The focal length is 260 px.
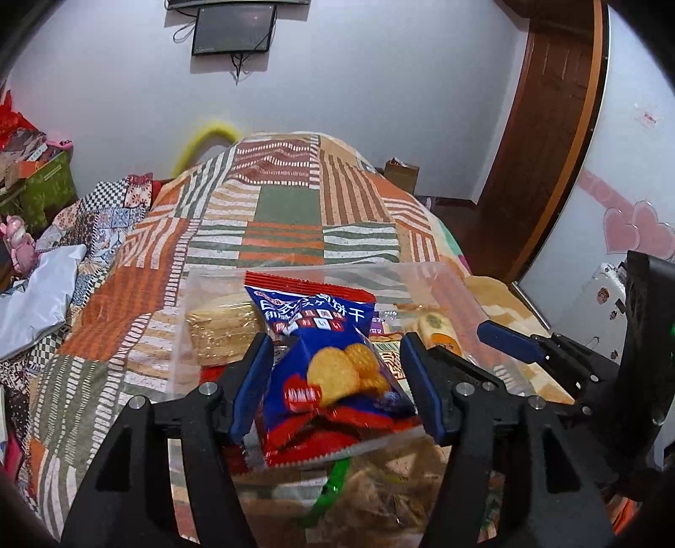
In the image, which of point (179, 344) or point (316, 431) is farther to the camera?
point (179, 344)

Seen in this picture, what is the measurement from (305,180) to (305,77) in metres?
1.091

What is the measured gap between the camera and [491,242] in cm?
190.6

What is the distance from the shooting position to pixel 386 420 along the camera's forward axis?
0.368 feet

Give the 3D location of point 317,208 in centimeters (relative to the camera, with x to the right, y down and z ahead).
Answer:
(-3.6, -11.1, 44.1)

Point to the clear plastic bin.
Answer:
[456, 286]

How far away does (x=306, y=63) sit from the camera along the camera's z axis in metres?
1.056

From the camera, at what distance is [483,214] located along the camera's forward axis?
6.641 feet

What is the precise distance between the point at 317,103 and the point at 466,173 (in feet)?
4.623

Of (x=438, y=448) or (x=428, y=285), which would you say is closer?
(x=438, y=448)

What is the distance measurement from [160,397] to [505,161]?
2.396 m

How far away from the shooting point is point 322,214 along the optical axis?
1.422ft

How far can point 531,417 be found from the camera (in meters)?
0.053

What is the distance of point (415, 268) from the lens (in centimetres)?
26.4

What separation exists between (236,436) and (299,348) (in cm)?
5.8

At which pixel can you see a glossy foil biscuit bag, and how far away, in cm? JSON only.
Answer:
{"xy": [325, 371], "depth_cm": 11.0}

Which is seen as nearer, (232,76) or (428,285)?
(428,285)

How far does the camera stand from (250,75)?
3.312ft

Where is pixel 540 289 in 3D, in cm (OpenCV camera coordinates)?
(106.7, 9.4, 106.0)
